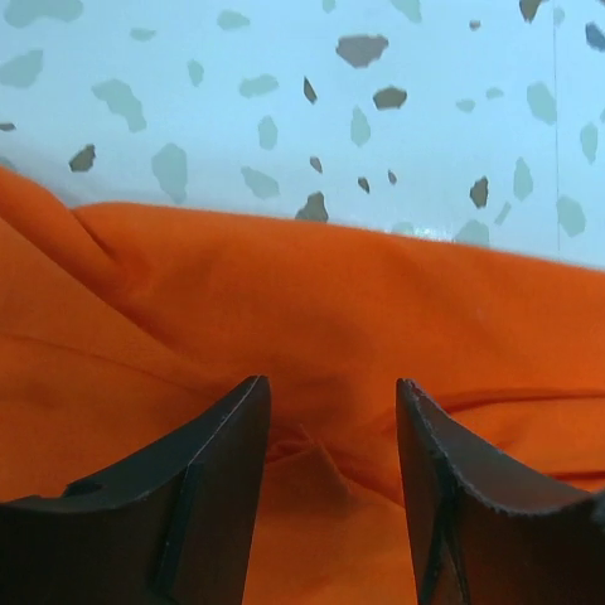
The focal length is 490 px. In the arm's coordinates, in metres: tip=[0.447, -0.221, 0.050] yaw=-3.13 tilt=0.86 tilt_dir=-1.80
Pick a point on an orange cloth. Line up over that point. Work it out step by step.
Orange cloth: at (105, 320)
Going straight down, the gripper lands at: (315, 376)
Offset right in the image: about -0.064 m
Offset up in the image: about 0.021 m
Image right, in the arm's axes = (cos(yaw), sin(yaw)) = (cos(-3.13), sin(-3.13)) = (-1.000, -0.012)
Image up, in the arm's axes = (-sin(yaw), cos(yaw)) = (0.012, -1.000)
Move = offset right * image right + offset up * image up = -0.064 * (-1.000, -0.012) + 0.021 * (0.012, -1.000) = (0.064, -0.020) m
Target = tip + move = (0.447, -0.221) + (0.064, -0.020) = (0.511, -0.241) m
Distance to move = sqrt(0.064^2 + (-0.020)^2) = 0.067 m
Lined up before moving (within 0.02 m)? 0.067 >= 0.02, so no
